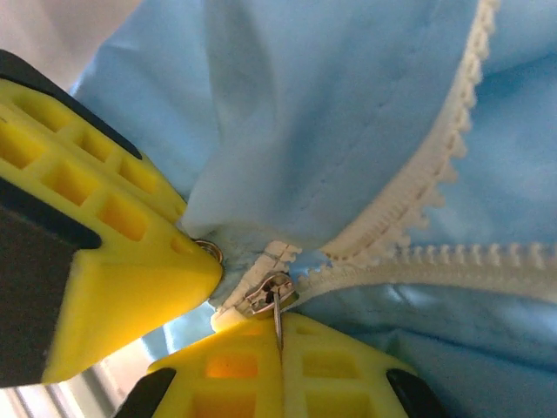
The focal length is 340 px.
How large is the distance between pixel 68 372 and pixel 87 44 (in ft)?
0.38

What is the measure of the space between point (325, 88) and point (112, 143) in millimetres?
61

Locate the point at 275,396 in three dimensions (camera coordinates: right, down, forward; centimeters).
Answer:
(0.0, 3.1, 5.6)

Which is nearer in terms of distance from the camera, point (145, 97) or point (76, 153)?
point (76, 153)

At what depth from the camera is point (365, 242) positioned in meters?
0.07

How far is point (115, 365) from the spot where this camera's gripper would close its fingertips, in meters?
0.10

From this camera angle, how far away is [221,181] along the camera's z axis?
0.260 feet

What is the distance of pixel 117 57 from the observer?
10.2cm

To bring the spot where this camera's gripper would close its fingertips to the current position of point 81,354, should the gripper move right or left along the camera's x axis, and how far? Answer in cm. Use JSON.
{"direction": "left", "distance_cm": 4.0}

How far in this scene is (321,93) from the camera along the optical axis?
0.07 m

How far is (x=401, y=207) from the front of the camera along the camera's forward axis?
0.07 meters

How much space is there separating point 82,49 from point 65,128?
0.213 feet

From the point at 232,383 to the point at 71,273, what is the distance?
0.110 feet

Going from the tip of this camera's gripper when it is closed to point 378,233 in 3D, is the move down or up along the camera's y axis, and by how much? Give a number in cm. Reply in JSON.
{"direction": "up", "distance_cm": 2.8}

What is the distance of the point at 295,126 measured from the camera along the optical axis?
0.07 metres

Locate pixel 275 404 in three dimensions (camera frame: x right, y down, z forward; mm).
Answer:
(0, 32, 55)

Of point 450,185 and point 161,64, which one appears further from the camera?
point 161,64

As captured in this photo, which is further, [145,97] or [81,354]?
[145,97]

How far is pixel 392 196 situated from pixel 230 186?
0.115 feet

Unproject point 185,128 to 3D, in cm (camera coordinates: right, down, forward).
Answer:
(-2.6, -2.3, 9.7)

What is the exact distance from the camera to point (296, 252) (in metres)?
0.08

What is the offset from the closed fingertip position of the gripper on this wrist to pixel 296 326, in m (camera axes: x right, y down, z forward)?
(0.003, -0.005, -0.011)

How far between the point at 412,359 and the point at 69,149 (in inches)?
3.45

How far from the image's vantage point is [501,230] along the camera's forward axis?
66 mm

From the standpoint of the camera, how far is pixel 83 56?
0.13 metres
